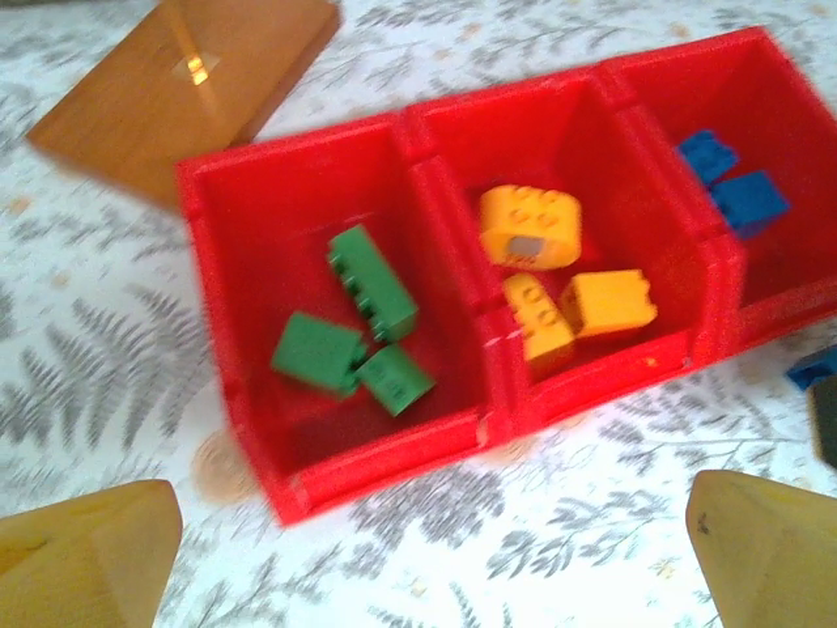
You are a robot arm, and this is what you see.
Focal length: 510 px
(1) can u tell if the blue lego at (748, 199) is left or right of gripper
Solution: right
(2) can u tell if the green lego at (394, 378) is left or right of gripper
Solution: left
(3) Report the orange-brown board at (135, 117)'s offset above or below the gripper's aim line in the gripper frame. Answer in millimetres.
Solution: 43 mm up
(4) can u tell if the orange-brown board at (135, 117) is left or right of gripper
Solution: left
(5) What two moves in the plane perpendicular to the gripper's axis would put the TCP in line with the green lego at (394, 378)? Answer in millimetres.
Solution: 17 mm left and 73 mm down
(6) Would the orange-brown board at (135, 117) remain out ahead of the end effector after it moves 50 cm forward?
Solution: no
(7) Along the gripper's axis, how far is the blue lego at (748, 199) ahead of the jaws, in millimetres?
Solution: around 250 mm
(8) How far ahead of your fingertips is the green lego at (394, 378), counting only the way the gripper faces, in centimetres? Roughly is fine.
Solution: around 15 cm
